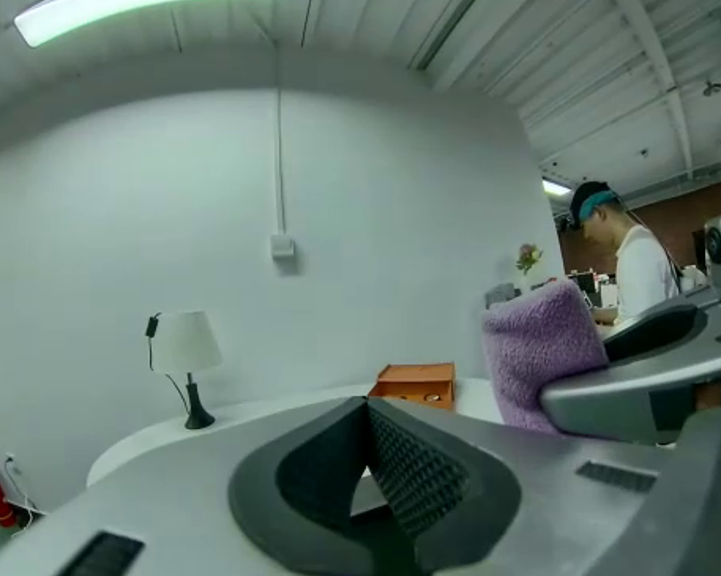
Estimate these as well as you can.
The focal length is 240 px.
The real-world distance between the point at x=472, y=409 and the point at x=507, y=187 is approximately one hundred forty-five centimetres.
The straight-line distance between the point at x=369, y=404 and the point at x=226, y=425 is eighty centimetres.
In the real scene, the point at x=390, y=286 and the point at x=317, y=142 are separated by seventy-five centimetres, point to point.
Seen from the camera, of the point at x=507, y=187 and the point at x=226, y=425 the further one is the point at x=507, y=187.
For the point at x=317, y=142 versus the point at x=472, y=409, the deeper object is the point at x=317, y=142.
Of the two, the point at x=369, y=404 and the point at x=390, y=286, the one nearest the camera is the point at x=369, y=404.
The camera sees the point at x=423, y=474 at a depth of seven centimetres.
